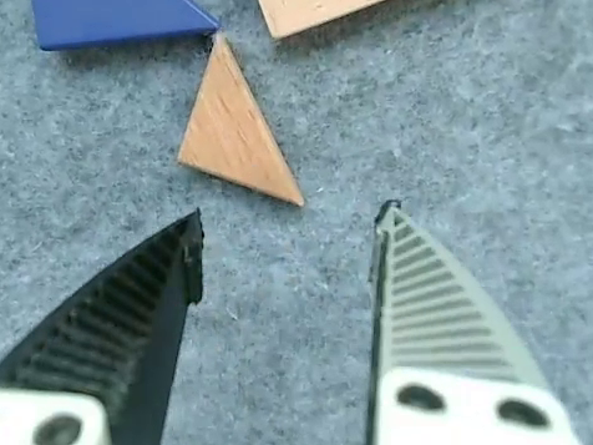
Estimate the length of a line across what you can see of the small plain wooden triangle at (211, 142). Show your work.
Physical size ≈ 2.7 cm
Edge pixels: (177, 160), (264, 117)
Size in pixels = sqrt((264 - 177)^2 + (160 - 117)^2) = 97 px
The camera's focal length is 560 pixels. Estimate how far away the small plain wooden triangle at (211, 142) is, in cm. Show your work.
Distance = focal length * physical size / size in pixels = 560 * 2.7 / 97 = 15.6 cm
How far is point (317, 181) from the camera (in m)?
0.150
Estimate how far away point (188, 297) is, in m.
0.119
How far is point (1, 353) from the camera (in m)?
0.171
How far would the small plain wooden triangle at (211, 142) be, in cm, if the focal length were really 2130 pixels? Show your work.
Distance = focal length * physical size / size in pixels = 2130 * 2.7 / 97 = 59.3 cm
